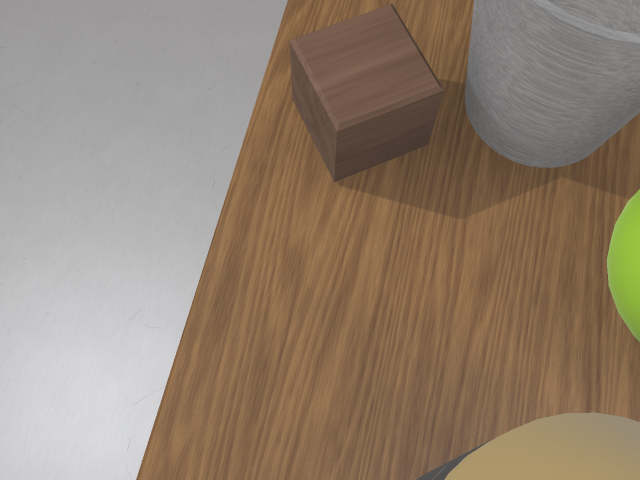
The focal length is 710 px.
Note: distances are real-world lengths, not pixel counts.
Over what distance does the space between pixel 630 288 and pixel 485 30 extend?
0.091 meters

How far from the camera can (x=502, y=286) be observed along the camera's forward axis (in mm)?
255

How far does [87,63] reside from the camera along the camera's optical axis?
45.50 inches

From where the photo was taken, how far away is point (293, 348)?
9.68 inches

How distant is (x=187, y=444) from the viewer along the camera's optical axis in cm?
23.4

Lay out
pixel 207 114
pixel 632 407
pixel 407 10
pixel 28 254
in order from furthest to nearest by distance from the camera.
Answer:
pixel 207 114, pixel 28 254, pixel 407 10, pixel 632 407

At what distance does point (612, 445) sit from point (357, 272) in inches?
6.17

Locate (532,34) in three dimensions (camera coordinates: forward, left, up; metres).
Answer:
(0.200, -0.060, 0.058)

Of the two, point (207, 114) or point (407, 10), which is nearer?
point (407, 10)

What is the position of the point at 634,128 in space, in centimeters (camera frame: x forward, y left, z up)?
(28.0, -12.3, 4.4)

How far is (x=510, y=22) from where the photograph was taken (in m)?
0.205

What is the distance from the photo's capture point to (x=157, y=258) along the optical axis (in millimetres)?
1030

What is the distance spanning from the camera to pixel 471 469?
11.5 centimetres

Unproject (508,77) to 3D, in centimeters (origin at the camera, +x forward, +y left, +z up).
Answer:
(22.7, -6.0, 5.2)

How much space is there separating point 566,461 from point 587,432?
1.0cm

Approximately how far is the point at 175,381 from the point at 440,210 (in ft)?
0.371

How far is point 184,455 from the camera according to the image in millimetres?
232

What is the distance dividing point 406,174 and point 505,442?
0.544ft

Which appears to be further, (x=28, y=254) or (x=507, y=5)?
(x=28, y=254)

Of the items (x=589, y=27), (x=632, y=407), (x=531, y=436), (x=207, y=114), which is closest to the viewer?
(x=531, y=436)

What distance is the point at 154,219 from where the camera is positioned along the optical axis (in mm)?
1053

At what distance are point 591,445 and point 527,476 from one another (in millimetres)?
11

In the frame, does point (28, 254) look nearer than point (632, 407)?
No
